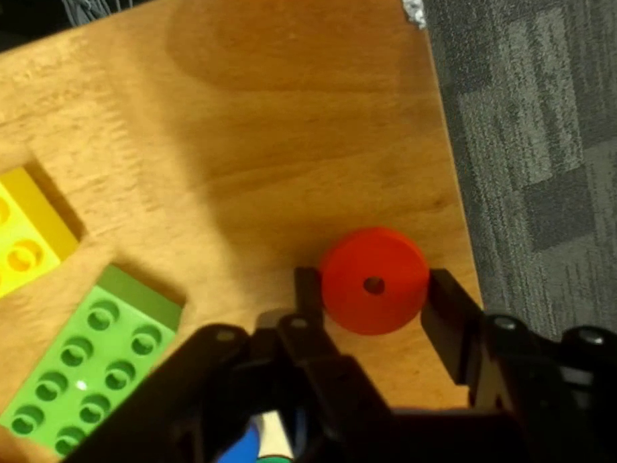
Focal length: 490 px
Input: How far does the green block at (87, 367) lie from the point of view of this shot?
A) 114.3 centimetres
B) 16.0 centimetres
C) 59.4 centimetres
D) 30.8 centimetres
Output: B
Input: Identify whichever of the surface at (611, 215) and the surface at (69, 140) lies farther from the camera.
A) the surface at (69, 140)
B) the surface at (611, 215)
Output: B
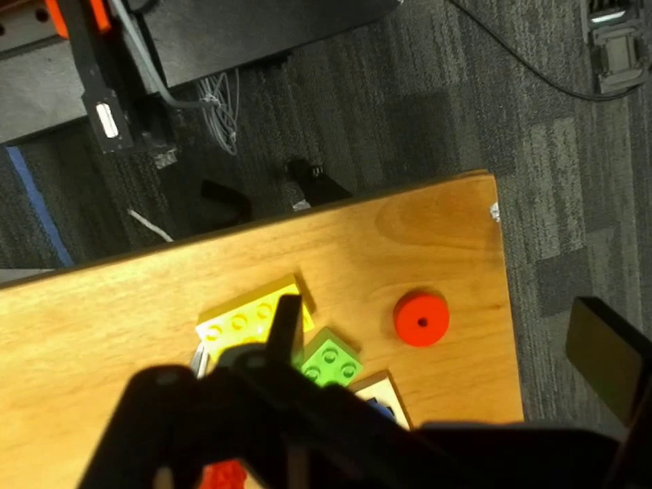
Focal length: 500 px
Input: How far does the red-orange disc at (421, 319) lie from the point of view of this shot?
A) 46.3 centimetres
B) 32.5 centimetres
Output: B
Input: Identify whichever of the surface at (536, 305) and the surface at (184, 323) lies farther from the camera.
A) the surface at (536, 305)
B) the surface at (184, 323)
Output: A
